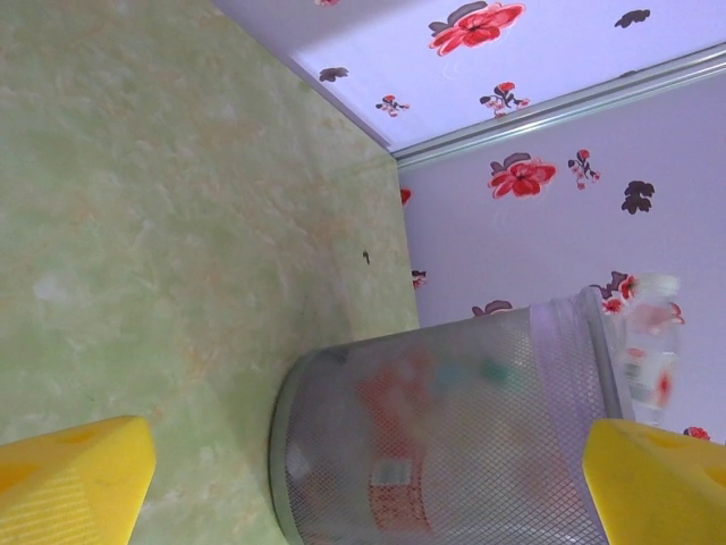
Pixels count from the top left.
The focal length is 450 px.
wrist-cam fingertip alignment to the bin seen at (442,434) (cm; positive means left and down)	(-5.2, 17.8)
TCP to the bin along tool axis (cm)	14.8
